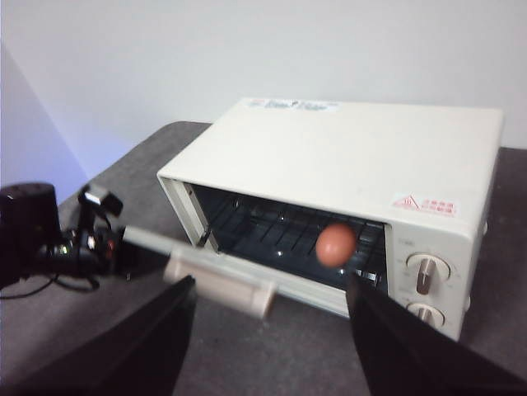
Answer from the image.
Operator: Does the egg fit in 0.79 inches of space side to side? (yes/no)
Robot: No
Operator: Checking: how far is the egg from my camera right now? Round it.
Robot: 16 inches
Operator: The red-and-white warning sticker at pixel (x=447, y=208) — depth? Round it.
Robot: 12 inches
